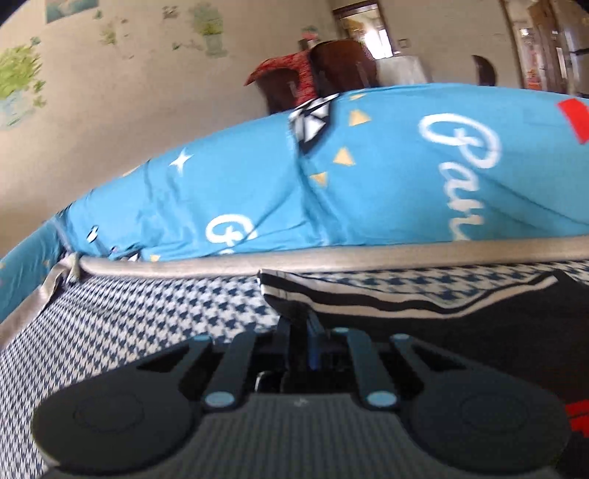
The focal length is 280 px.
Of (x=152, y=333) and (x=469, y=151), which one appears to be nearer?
(x=469, y=151)

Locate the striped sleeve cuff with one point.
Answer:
(290, 294)

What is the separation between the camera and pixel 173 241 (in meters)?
0.408

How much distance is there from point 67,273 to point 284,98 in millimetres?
1453

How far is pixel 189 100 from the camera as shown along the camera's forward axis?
1.278m

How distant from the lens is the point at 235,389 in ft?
0.207

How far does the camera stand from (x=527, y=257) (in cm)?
21.0

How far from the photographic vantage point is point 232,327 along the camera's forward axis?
26.5 centimetres

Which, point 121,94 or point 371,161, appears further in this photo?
point 121,94

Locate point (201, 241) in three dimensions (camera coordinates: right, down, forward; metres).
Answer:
(-0.146, -0.018, 0.385)

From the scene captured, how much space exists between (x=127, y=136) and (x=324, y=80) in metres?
1.035

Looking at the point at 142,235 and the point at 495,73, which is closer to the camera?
the point at 142,235

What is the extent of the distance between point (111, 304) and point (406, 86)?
53.1 cm

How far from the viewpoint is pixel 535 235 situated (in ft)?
0.726

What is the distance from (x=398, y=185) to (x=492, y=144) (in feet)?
0.384

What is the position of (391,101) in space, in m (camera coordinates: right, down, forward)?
(0.098, -0.164, 0.251)

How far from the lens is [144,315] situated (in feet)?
1.066

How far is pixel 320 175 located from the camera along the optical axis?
294mm
